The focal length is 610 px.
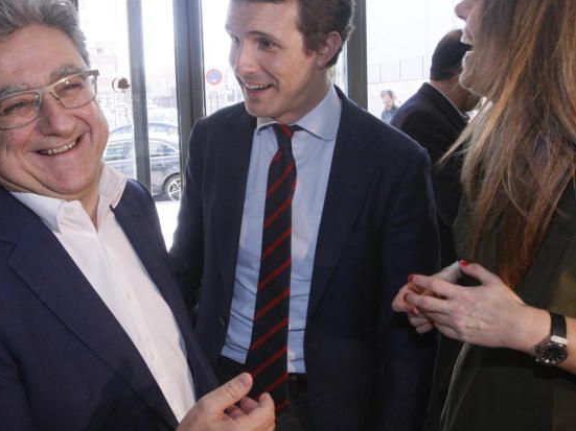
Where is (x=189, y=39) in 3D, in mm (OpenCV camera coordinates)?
(-820, -1473, 5029)

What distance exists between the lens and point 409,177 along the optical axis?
1620 mm

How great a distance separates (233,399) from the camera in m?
0.92

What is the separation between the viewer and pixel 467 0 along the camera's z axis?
1.43 meters

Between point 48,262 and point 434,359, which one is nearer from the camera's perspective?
point 48,262

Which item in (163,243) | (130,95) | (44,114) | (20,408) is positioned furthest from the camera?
(130,95)

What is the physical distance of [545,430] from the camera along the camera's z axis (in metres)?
1.18

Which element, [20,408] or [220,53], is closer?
[20,408]

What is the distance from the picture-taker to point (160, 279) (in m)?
1.36

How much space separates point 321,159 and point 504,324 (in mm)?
757

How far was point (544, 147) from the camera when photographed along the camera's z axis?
1191mm

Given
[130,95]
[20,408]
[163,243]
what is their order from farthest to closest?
[130,95] → [163,243] → [20,408]

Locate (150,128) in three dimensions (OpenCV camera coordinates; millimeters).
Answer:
(-1179, -742, 5167)

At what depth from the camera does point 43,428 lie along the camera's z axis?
99cm

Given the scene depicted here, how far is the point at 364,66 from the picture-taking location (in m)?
5.56

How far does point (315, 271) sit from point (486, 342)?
533 mm

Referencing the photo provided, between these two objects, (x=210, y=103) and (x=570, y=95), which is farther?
(x=210, y=103)

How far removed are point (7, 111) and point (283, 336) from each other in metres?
0.86

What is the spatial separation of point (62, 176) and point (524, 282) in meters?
0.91

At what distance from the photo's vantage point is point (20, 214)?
1.06 m

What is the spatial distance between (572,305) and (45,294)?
93 cm

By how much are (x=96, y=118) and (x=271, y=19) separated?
2.20 feet

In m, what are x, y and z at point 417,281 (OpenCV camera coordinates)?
(0.26, 0.13, 1.25)
